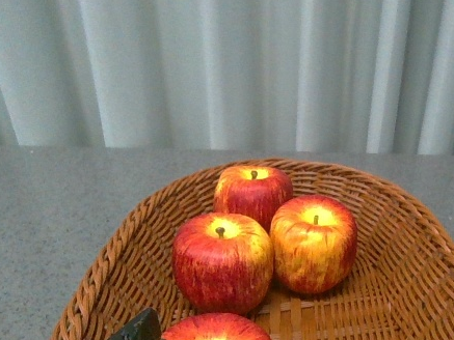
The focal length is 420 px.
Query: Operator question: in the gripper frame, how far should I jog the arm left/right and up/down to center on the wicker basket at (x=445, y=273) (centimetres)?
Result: 9.4 cm right; 9.3 cm down
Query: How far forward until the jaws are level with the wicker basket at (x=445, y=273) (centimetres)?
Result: roughly 14.2 cm
